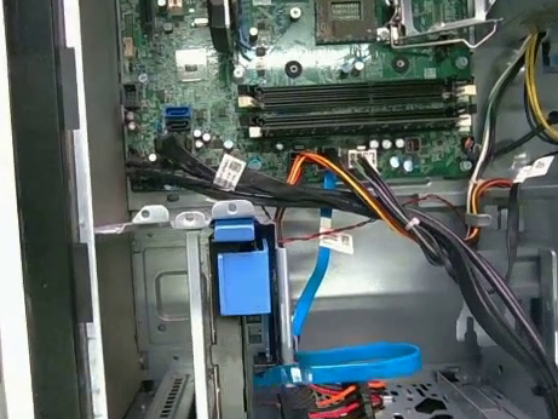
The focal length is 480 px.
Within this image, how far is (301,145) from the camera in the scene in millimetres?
329

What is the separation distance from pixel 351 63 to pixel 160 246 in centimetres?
18.9

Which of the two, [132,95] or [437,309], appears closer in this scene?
[132,95]

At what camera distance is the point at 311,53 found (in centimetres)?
34.3

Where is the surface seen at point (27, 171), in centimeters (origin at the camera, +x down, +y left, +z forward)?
(-1.5, 9.6, 17.7)

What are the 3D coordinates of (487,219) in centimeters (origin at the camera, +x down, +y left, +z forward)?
(0.7, -13.4, 31.8)

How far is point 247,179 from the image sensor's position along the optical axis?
0.895 feet

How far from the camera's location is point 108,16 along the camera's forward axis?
0.309 meters

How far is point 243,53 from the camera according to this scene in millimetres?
339

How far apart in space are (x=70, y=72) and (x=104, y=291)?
13.3 centimetres

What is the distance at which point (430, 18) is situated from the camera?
1.134 feet

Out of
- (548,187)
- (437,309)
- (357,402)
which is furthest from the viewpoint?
(437,309)

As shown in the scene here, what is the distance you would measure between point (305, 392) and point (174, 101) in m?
0.239

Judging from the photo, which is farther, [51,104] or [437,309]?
[437,309]

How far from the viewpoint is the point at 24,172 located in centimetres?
17.7

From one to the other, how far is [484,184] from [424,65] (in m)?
0.094

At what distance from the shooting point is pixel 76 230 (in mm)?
184

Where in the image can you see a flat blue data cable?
[349, 357]

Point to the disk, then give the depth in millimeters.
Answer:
(242, 274), 200 millimeters
